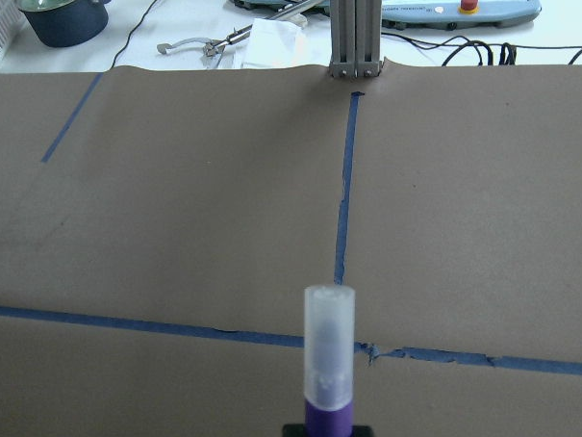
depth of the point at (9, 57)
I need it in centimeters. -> about 96.7 cm
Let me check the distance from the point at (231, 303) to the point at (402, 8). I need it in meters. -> about 0.685 m
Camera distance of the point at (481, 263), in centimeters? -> about 41.9 cm
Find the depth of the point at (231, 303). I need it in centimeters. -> about 42.5 cm
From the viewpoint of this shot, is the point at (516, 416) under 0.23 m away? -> no
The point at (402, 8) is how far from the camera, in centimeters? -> about 83.6 cm
